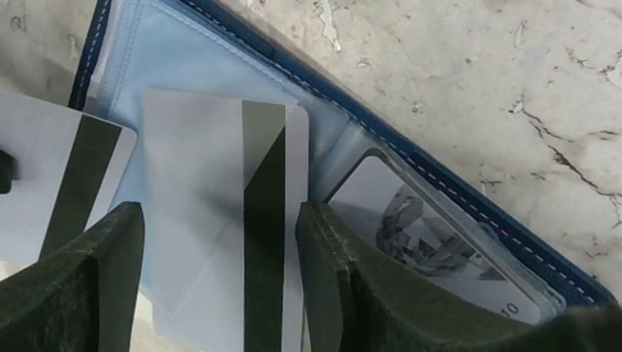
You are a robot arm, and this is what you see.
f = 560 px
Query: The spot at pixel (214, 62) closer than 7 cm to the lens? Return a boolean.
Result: false
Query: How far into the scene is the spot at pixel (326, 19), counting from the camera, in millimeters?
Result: 140 mm
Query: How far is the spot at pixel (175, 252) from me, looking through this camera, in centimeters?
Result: 17.3 cm
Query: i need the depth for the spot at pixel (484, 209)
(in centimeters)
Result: 13.7 cm
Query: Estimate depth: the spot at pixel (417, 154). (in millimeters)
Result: 140 mm
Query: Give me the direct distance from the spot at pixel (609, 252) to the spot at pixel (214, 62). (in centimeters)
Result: 10.5 cm
